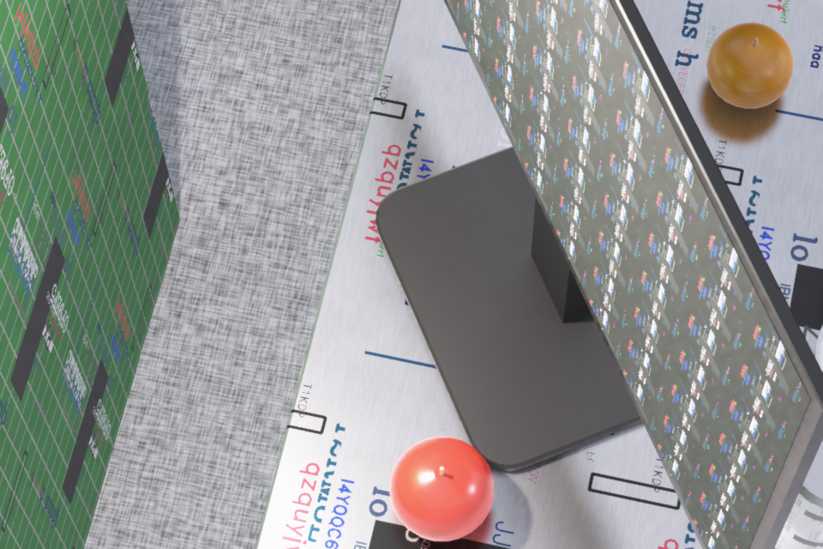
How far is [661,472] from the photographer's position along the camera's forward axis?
61.32 inches

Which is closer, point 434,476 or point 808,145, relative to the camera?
point 434,476

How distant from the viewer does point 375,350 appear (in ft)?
5.232

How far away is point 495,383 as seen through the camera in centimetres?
157.4

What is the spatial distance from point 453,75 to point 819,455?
0.416 m

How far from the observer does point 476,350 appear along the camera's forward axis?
62.32 inches

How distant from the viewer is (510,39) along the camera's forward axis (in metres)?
1.381

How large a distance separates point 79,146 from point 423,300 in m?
0.528

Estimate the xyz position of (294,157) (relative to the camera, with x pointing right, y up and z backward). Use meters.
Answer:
(-0.126, 0.126, -2.530)

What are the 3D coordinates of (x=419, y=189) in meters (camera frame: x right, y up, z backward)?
(0.006, 0.059, -1.631)

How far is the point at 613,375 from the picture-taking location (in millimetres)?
1575

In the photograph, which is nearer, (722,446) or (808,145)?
(722,446)

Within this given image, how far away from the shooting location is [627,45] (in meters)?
1.137

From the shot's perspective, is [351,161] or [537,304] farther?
[351,161]

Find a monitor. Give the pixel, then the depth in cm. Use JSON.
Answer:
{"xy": [628, 262], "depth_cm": 129.7}

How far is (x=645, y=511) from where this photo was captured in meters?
1.547

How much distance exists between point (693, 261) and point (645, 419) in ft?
0.846

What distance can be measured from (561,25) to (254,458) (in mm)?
1213
